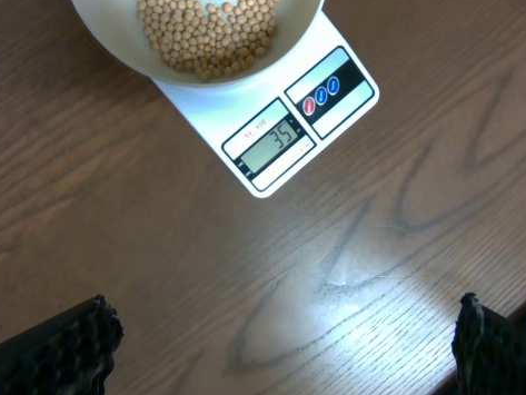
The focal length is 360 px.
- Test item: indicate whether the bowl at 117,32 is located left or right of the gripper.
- Left
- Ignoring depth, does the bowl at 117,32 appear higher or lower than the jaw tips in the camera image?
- Higher
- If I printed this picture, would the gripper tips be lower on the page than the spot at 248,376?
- No
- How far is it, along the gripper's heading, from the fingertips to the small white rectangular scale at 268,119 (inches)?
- ~10 in
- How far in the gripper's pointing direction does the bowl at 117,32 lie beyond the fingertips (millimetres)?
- ~204 mm
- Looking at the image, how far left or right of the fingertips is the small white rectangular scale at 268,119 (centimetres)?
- Left: 2 cm
